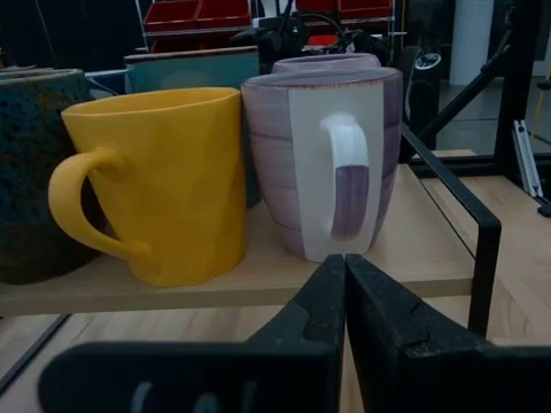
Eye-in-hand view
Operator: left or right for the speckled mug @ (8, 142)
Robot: From what I can see, left.
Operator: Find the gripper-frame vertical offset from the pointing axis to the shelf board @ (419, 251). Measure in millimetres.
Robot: The gripper's vertical error to the shelf board @ (419, 251), expressed in its own frame, is 48 millimetres down.
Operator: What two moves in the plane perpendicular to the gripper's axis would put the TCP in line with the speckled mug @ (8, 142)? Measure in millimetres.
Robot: The in-plane displacement from the gripper axis to the speckled mug @ (8, 142) amounts to 160 millimetres to the left and 25 millimetres up.
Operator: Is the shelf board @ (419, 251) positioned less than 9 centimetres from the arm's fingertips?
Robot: No.
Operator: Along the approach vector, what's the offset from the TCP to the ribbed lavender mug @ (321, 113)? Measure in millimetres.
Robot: Still 90 millimetres.
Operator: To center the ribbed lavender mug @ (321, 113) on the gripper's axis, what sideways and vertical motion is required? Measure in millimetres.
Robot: Shift 7 millimetres to the left and 38 millimetres up.
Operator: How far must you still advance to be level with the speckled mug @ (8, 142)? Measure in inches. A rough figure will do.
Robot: Roughly 3 inches.
